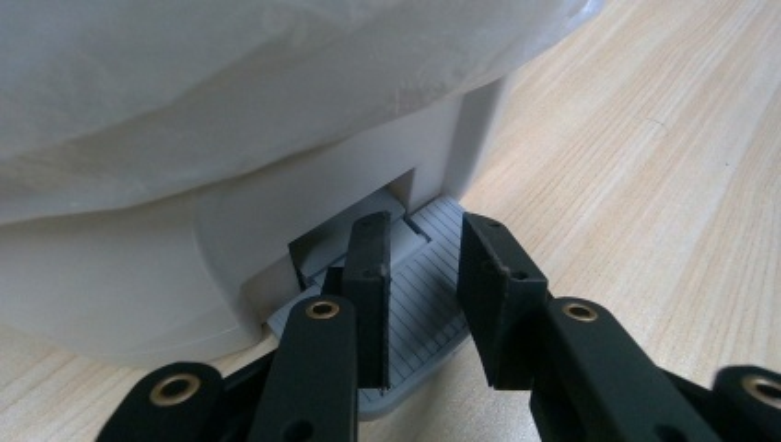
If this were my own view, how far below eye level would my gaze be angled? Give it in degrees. 53 deg
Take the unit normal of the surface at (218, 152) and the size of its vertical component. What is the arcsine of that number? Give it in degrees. 10 deg
